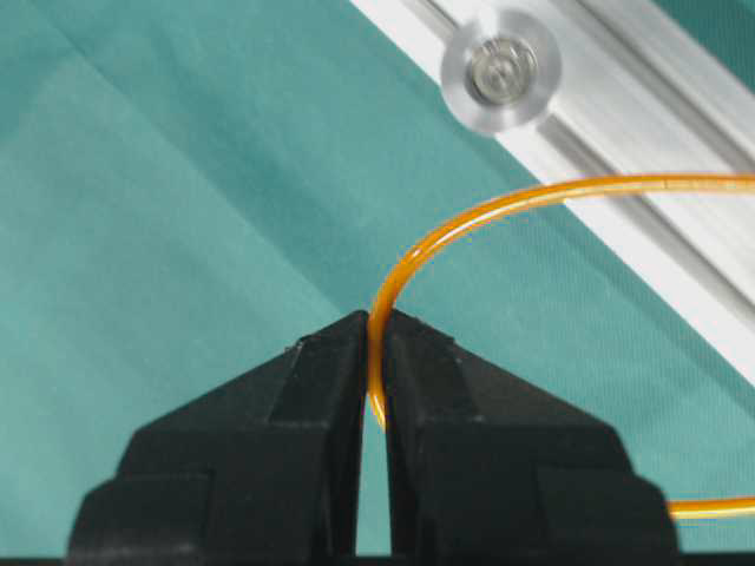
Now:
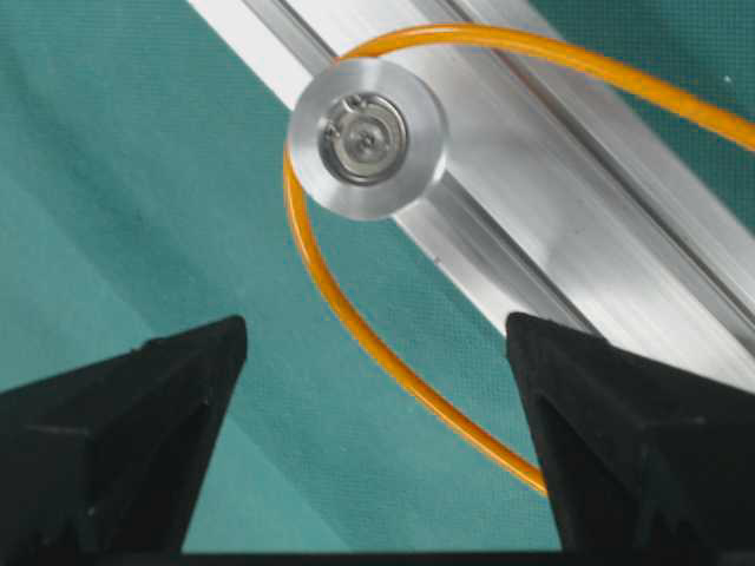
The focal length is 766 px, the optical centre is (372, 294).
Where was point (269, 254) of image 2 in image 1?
[387, 190]
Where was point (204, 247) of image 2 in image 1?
[331, 187]
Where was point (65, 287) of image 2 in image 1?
[212, 229]
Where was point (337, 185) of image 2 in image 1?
[477, 108]
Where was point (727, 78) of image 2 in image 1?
out of view
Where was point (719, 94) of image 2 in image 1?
out of view
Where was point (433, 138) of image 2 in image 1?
[552, 68]
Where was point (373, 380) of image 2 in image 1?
[479, 291]
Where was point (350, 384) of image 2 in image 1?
[460, 297]
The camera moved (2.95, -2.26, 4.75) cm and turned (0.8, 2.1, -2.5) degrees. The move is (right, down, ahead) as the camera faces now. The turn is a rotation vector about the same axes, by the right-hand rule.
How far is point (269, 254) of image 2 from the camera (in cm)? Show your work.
Match in image 1: (387, 190)
Lens distortion: small
Without the rotation = (387, 190) rotated by (-0.8, -2.1, 2.5) degrees = (363, 201)
Disparity in x = 363 - 269 = 94 px
Pixels from centre = 363 - 372 = -9 px
Depth = (focal length * move right - pixels from centre * move ahead) / disparity = (766 * 2.95 - (-9) * 4.75) / 94 = (2259.7 - (-42.75)) / 94 = 2302.45 / 94 = 24.5 cm
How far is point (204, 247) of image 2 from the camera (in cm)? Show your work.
Match in image 1: (331, 187)
Lens distortion: small
Without the rotation = (331, 187) rotated by (-0.8, -2.1, 2.5) degrees = (307, 195)
Disparity in x = 307 - 204 = 103 px
Pixels from centre = 307 - 372 = -65 px
Depth = (focal length * move right - pixels from centre * move ahead) / disparity = (766 * 2.95 - (-65) * 4.75) / 103 = (2259.7 - (-308.75)) / 103 = 2568.45 / 103 = 24.9 cm
